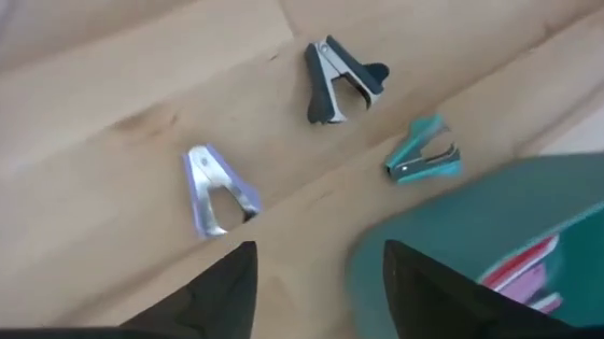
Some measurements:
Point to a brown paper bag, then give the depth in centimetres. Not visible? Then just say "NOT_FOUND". NOT_FOUND
